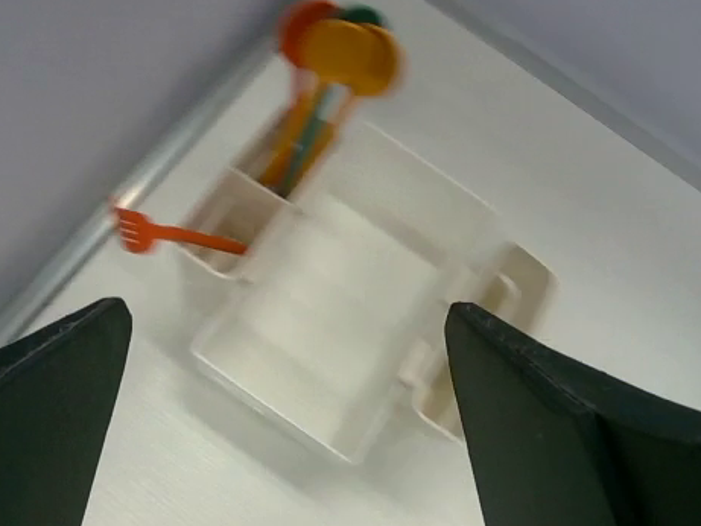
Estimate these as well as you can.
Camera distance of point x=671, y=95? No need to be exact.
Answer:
0.57 metres, roughly.
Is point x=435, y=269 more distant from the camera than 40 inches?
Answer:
No
